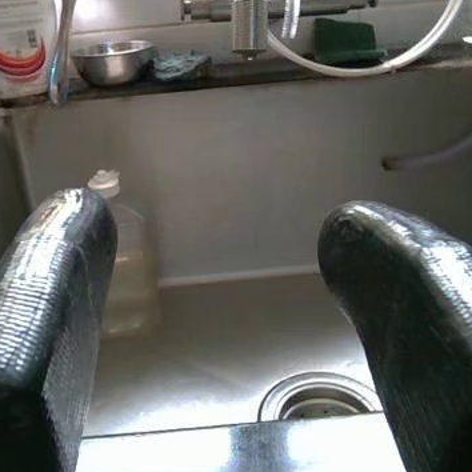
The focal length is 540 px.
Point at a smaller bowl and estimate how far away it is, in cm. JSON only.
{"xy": [122, 62], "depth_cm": 51.7}
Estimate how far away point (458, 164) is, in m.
0.56
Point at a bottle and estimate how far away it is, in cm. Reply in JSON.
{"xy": [134, 311], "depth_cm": 53.3}
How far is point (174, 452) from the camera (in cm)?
10.1
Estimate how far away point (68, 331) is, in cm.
6.5
